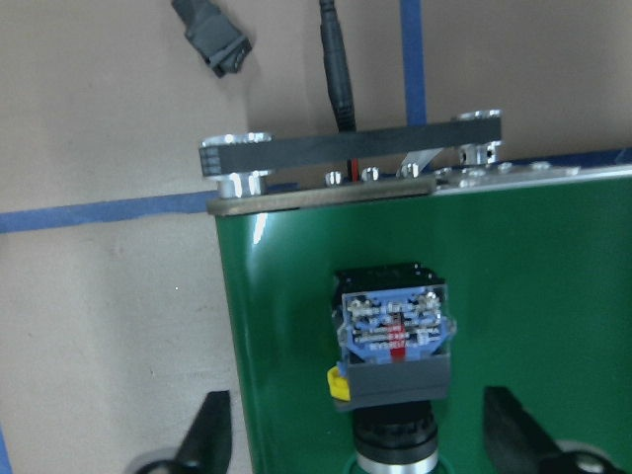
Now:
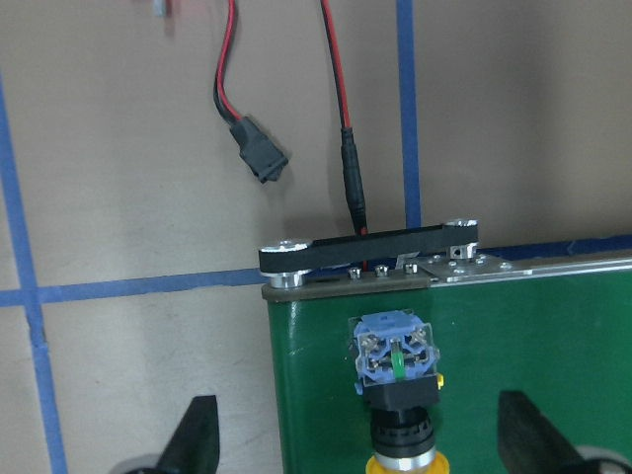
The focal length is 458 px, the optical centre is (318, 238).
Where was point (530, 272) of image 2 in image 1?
[576, 170]
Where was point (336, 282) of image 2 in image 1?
[306, 190]
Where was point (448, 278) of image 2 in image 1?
[461, 182]
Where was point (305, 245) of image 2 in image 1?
[263, 135]
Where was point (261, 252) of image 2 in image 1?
[202, 148]
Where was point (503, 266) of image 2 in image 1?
[536, 165]
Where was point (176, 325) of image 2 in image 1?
[121, 263]
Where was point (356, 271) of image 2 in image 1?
[335, 175]
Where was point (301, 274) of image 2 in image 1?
[258, 175]
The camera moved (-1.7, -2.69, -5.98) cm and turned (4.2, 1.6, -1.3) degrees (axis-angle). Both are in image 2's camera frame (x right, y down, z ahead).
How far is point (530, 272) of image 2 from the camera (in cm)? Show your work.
Same point in image 1: (576, 170)
Lens distortion: small
With the camera's turn undone = (576, 170) rotated by (-4.2, -1.6, 1.3) degrees = (559, 210)
Disparity in y = 210 - 272 = -62 px
Pixels from centre = 210 - 238 = -28 px
Depth = (focal length * move down - pixels from centre * move ahead) / disparity = (458 * (-2.69) - (-28) * (-5.98)) / (-62) = (-1232.02 - 167.44) / (-62) = -1399.46 / (-62) = 22.6 cm
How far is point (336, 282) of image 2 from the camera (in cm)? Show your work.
Same point in image 1: (306, 190)
Lens distortion: small
With the camera's turn undone = (306, 190) rotated by (-4.2, -1.6, 1.3) degrees = (294, 223)
Disparity in y = 223 - 282 = -59 px
Pixels from centre = 223 - 238 = -15 px
Depth = (focal length * move down - pixels from centre * move ahead) / disparity = (458 * (-2.69) - (-15) * (-5.98)) / (-59) = (-1232.02 - 89.7) / (-59) = -1321.72 / (-59) = 22.4 cm
